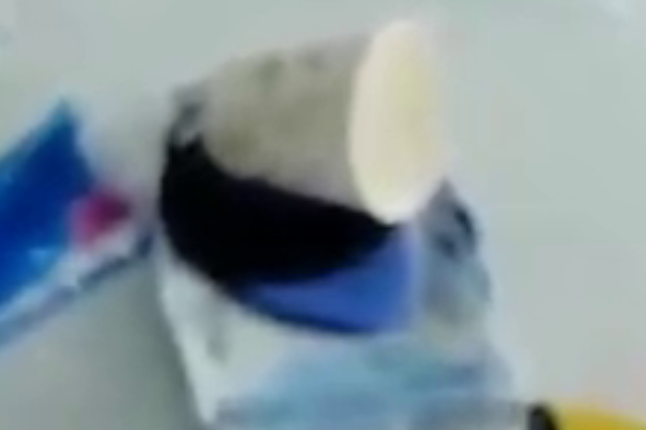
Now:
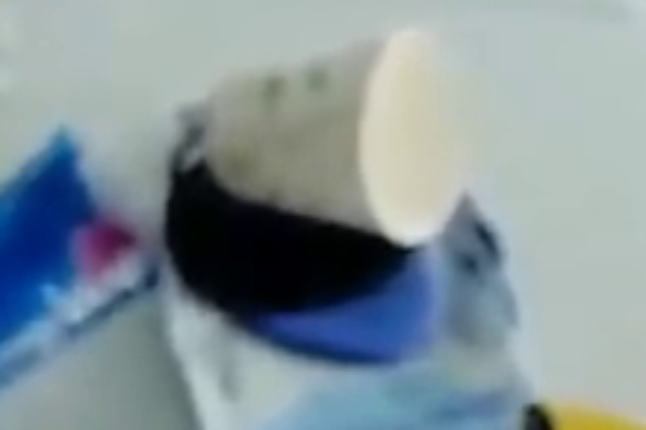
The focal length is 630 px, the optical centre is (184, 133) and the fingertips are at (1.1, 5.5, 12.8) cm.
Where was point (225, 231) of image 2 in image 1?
[218, 205]
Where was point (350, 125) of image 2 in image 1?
[340, 109]
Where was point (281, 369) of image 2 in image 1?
[267, 335]
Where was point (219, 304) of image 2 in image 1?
[211, 274]
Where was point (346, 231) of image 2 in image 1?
[332, 207]
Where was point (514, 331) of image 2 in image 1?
[488, 307]
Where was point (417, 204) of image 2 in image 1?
[399, 185]
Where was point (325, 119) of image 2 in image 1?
[319, 102]
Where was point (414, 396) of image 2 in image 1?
[394, 364]
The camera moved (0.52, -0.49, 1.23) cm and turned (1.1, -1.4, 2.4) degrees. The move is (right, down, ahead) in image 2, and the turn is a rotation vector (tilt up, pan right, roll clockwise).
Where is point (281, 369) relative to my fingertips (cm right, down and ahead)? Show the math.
Match in image 1: (267, 335)
Lens distortion: too large to triangulate
Depth ≈ 19.8 cm
Right of the camera ≈ 3.2 cm
Down from the camera ≈ 7.9 cm
From the fingertips = (right, down, depth) - fingertips = (3.2, 7.9, 19.8) - (1.1, 5.5, 12.8) = (2.1, 2.4, 7.0) cm
Would the fingertips close on that exact spot? no
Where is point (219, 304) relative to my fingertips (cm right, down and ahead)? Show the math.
Match in image 1: (211, 274)
Lens distortion: too large to triangulate
Depth ≈ 22.0 cm
Right of the camera ≈ 1.3 cm
Down from the camera ≈ 6.2 cm
From the fingertips = (right, down, depth) - fingertips = (1.3, 6.2, 22.0) - (1.1, 5.5, 12.8) = (0.2, 0.7, 9.2) cm
Would the fingertips close on that exact spot? no
